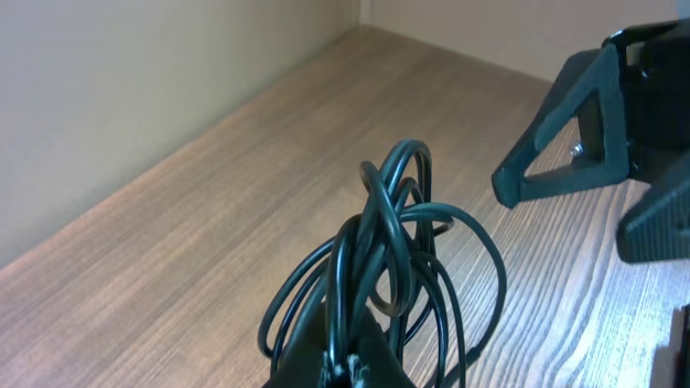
Euclidean the spot at (x=228, y=81)–the spot at (x=60, y=150) (inches): 11.4
distance camera to the spot at (x=325, y=337) (inches): 2.9
the spot at (x=60, y=150) vs the spot at (x=583, y=32) farther: spot at (x=583, y=32)
less depth (the spot at (x=103, y=137) vs the spot at (x=228, y=81)): spot at (x=103, y=137)
